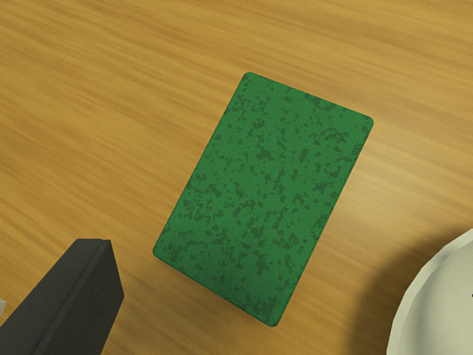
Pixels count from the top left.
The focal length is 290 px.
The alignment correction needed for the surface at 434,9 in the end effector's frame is 8.0 centimetres to the right and 6.5 centimetres up.
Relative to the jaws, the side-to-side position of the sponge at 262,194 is 0.7 centimetres to the left.
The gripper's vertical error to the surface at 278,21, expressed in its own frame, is 6.0 centimetres up.
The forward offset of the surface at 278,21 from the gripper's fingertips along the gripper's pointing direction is 12.2 centimetres.
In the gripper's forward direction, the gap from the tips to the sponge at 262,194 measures 4.2 centimetres.
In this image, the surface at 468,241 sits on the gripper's right.
